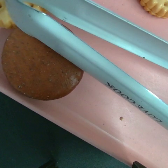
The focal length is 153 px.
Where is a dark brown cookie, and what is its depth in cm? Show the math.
Position in the image: (35, 73)
Edge pixels: (3, 48), (68, 93)
Span in pixels = √((68 - 3)² + (93 - 48)²) = 79 px
True span ≈ 4.0 cm
Distance = focal length × true span / span in pixels = 153 × 4.0 / 79 = 7.7 cm
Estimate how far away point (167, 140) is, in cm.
12.5
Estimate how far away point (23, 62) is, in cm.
7.8
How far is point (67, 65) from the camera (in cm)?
8.3
